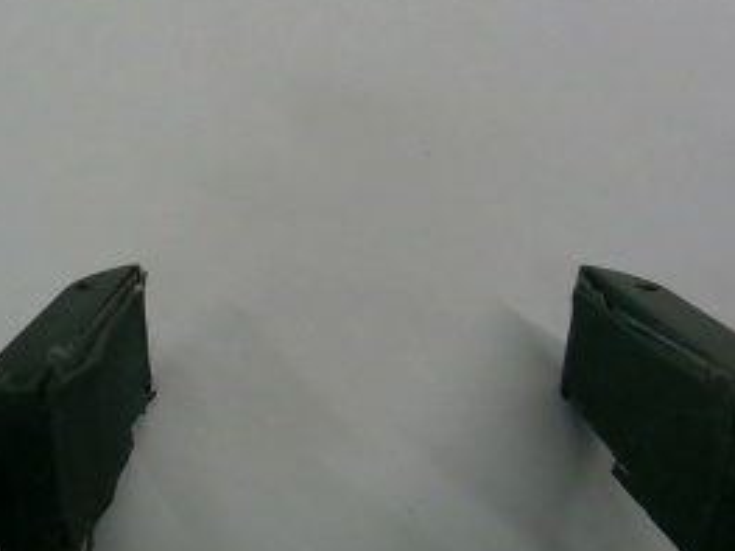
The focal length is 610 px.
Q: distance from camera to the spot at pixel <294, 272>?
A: 0.115 m or so.
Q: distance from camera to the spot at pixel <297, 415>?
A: 0.102 m or so.
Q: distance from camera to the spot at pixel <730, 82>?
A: 0.152 m or so.
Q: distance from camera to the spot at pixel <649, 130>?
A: 0.142 m or so.
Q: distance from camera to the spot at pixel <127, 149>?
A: 0.126 m or so.
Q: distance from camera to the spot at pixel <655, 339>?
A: 0.075 m or so.
